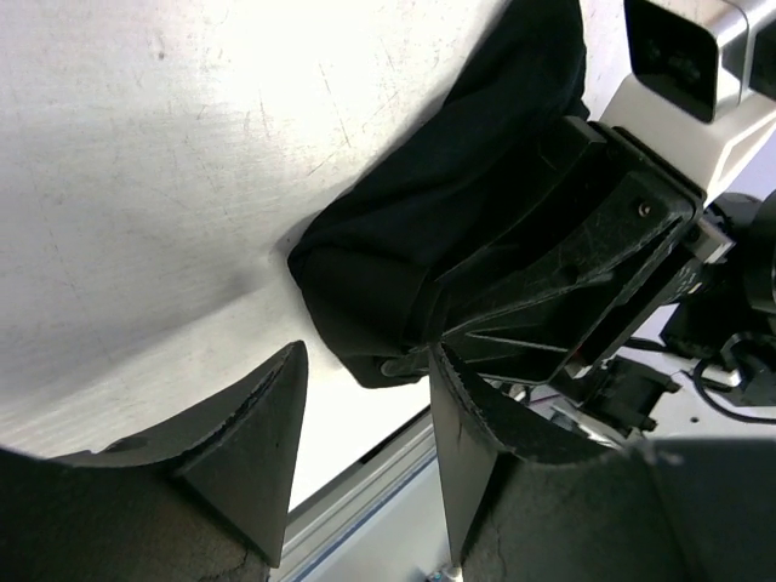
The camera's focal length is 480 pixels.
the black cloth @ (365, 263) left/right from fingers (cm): left 0.3
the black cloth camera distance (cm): 17.2
